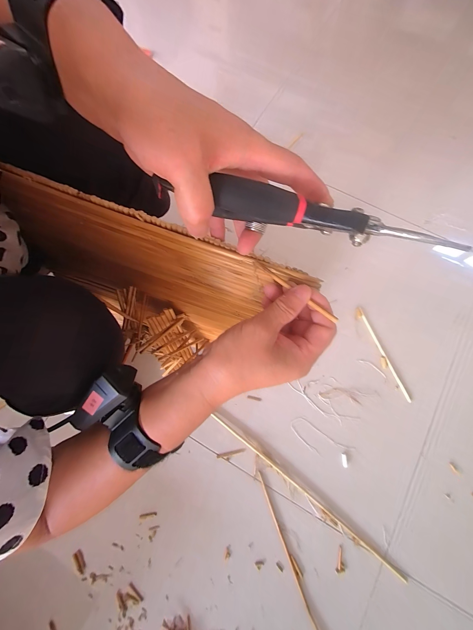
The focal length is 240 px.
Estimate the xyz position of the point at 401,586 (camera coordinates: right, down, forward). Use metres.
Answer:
(0.334, 0.550, 0.487)

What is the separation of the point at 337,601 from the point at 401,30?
8.091 ft

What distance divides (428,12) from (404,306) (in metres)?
1.775

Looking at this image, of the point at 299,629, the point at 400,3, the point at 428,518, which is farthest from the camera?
the point at 400,3

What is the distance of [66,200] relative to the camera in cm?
25.5

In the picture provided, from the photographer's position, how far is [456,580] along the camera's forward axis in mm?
478

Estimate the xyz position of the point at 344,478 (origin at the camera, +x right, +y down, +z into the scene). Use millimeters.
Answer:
(239, 362, 534)

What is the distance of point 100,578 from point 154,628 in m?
0.139

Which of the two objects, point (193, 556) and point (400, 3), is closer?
point (193, 556)

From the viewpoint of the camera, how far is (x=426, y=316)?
61.0 cm

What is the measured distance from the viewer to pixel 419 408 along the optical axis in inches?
22.34

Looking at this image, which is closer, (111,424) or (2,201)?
(111,424)

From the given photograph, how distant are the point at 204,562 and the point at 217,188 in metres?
0.663

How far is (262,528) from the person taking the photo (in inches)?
20.36

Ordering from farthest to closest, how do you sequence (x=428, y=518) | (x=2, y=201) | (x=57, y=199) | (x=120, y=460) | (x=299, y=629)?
(x=428, y=518), (x=299, y=629), (x=2, y=201), (x=57, y=199), (x=120, y=460)

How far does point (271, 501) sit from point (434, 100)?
243.2cm

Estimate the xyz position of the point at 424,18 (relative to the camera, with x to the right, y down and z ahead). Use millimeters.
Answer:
(1003, -1579, 1282)

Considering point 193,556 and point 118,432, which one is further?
point 193,556

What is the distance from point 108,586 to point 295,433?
20.00 inches

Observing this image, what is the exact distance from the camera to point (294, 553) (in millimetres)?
495

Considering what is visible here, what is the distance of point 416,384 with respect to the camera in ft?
1.905

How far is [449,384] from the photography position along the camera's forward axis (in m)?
0.589

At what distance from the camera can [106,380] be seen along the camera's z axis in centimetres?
20.5
